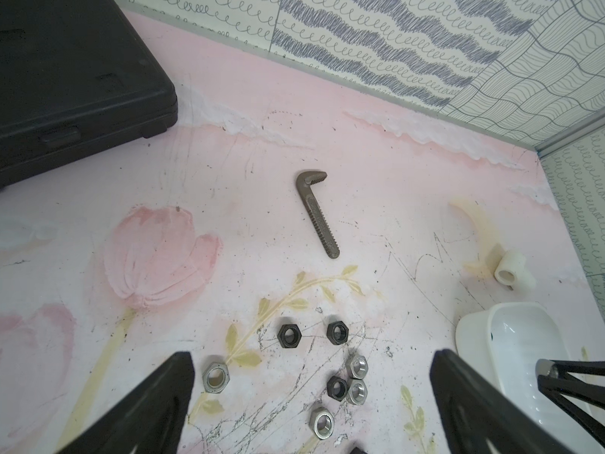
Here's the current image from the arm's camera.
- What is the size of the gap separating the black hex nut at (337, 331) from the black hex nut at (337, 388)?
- 0.03 metres
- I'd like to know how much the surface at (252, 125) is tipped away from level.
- 0°
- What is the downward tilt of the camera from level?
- 61°
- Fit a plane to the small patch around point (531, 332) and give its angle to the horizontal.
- 47°
